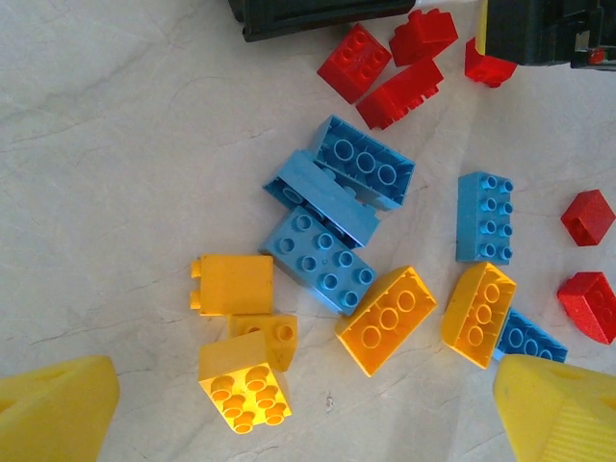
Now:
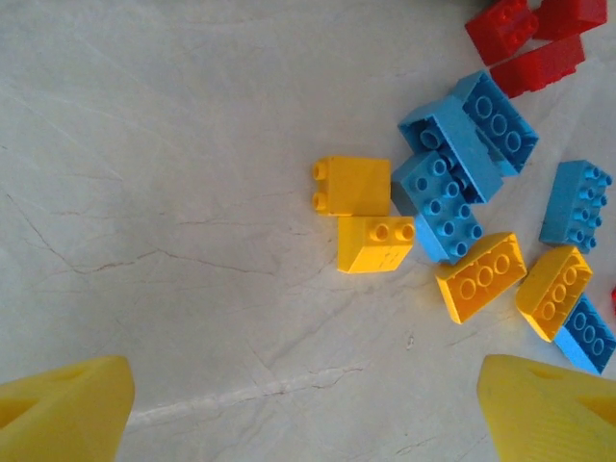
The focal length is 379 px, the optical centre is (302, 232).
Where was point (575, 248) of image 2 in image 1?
[488, 264]
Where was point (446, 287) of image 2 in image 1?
[343, 342]
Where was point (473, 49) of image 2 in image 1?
[332, 92]
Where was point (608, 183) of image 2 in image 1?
[509, 189]
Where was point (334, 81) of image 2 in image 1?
[182, 160]
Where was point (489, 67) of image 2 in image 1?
[354, 104]
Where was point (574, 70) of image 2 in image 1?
[436, 90]
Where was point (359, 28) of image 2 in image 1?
[199, 103]
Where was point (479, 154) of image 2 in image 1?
[343, 199]
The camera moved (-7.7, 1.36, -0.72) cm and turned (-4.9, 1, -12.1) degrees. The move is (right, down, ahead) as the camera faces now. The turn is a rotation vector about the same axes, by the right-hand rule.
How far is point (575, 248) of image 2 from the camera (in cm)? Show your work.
Match in image 1: (488, 264)
Lens distortion: small
Corrected for the turn = (488, 264) rotated by (4.9, -1, 12.1) degrees = (471, 269)
Disparity in x = 471 - 575 = -104 px
Pixels from centre = 471 - 302 = 169 px
Depth = (focal length * move right - pixels from centre * move ahead) / disparity = (379 * (-7.7) - 169 * (-0.72)) / (-104) = (-2918.3 - (-121.68)) / (-104) = -2796.62 / (-104) = 26.9 cm
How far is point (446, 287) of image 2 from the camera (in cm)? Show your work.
Match in image 1: (343, 342)
Lens distortion: small
Corrected for the turn = (343, 342) rotated by (4.9, -1, 12.1) degrees = (316, 313)
Disparity in x = 316 - 446 = -130 px
Pixels from centre = 316 - 302 = 14 px
Depth = (focal length * move right - pixels from centre * move ahead) / disparity = (379 * (-7.7) - 14 * (-0.72)) / (-130) = (-2918.3 - (-10.08)) / (-130) = -2908.22 / (-130) = 22.4 cm
